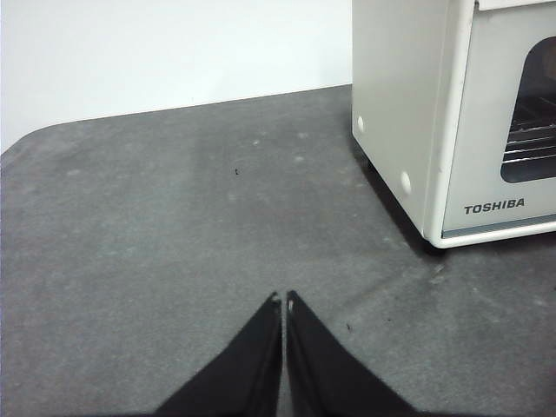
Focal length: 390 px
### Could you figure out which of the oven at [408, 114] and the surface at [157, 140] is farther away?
the surface at [157, 140]

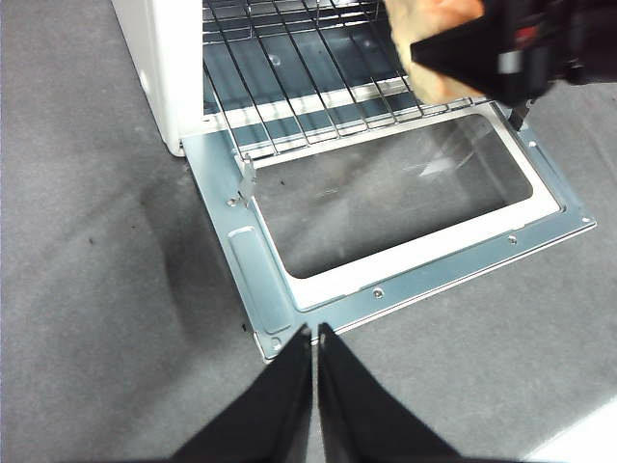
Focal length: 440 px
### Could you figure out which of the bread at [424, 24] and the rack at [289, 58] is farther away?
the rack

